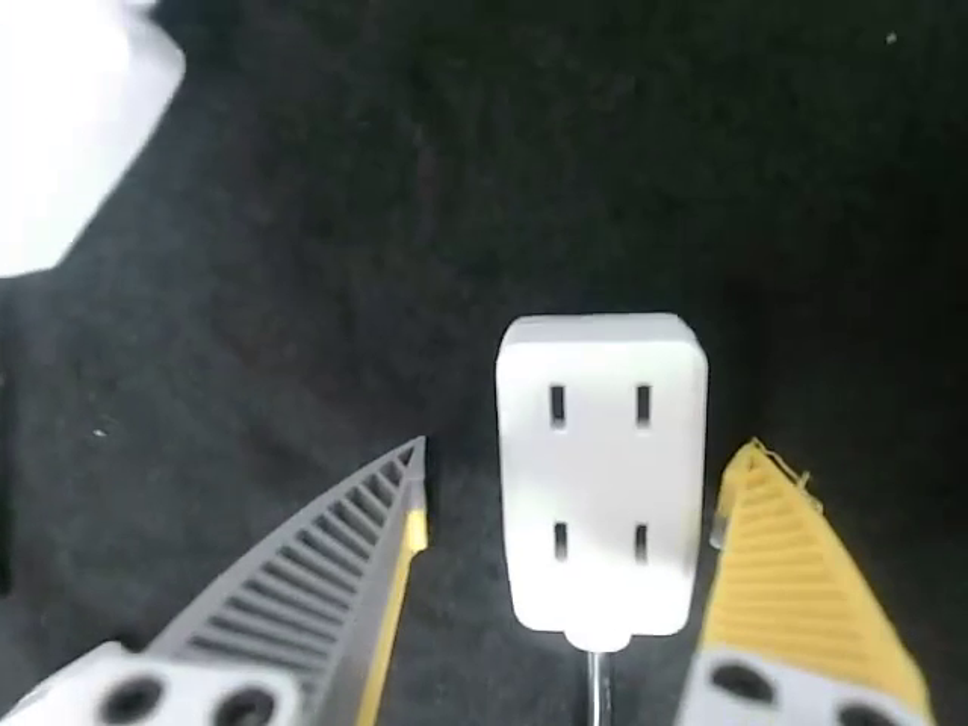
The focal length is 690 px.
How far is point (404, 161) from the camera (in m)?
0.115
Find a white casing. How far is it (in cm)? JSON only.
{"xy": [93, 74], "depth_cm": 10.9}
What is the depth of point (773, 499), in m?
0.104
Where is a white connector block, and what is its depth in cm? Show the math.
Location: (599, 392)
Opposite edges: (502, 483), (702, 483)
Size in pixels = 702 - 502 = 200 px
True size ~ 3.1 cm
Distance = focal length * true size / size in pixels = 690 * 3.1 / 200 = 10.7 cm
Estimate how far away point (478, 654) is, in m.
0.139
